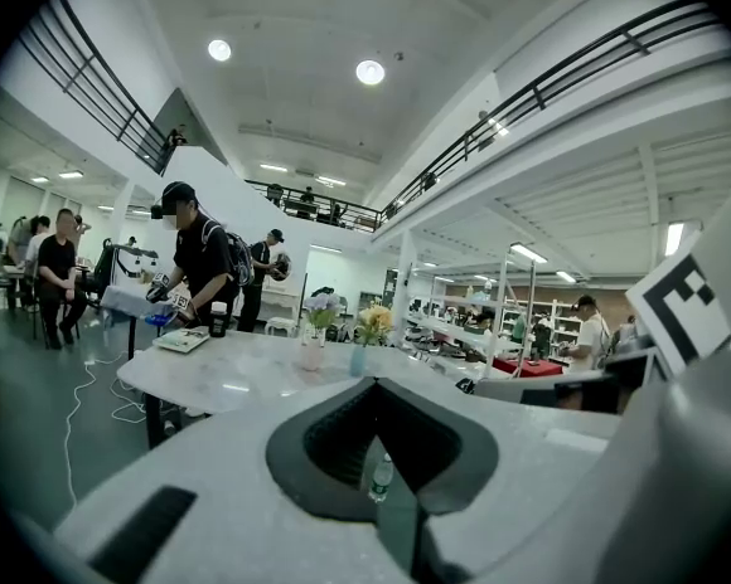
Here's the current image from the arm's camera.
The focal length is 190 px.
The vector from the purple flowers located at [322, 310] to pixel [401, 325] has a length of 2.93 m.
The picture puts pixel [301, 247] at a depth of 4.01 m.
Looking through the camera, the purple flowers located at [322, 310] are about 0.70 m away.
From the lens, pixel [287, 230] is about 3.85 m away.
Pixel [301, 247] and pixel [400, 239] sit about 2.29 m from each other.
